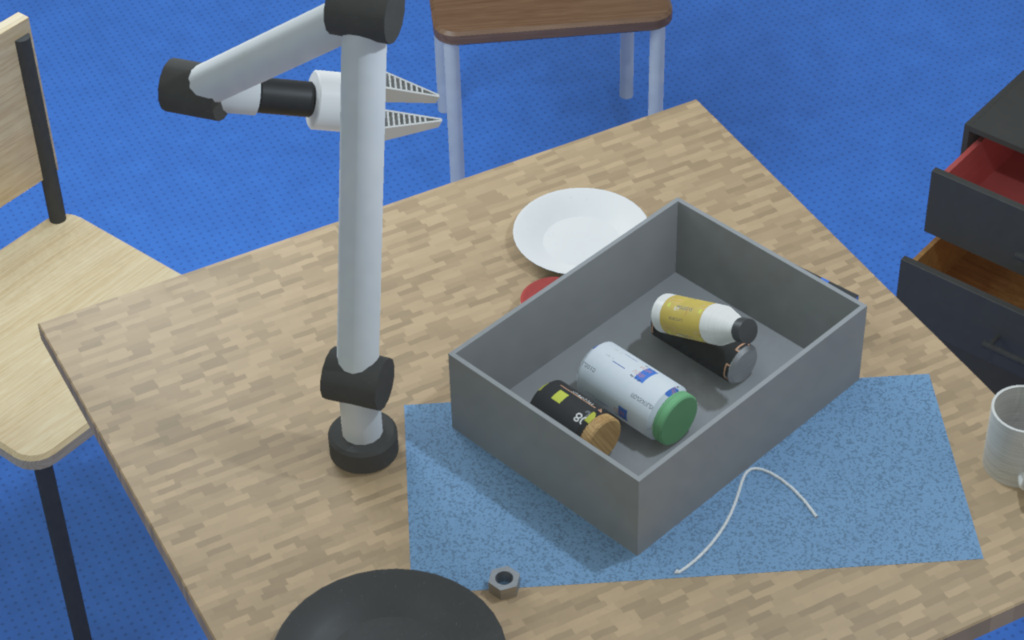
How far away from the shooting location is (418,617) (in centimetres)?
245.6

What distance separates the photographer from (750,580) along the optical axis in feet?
8.176

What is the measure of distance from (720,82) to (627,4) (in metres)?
0.641

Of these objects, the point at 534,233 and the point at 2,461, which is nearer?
the point at 534,233

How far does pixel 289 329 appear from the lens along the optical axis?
2822 millimetres

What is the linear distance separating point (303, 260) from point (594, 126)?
1758 mm

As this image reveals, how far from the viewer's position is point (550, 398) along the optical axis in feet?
8.597

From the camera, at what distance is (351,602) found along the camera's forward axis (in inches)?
97.02

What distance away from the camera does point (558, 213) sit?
2.970 m

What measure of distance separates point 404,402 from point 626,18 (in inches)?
60.64

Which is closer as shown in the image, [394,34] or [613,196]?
[394,34]

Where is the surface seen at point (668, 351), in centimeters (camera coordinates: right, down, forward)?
(19.3, 3.9, 277.0)

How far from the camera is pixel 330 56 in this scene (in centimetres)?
480.2

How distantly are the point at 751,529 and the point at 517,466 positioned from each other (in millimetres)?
283

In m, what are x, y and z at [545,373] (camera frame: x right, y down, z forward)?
(0.041, 0.065, 2.746)

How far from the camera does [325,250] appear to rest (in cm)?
293.7

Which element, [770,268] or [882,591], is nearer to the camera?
[882,591]

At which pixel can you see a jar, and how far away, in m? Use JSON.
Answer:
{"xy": [578, 414], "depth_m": 2.597}
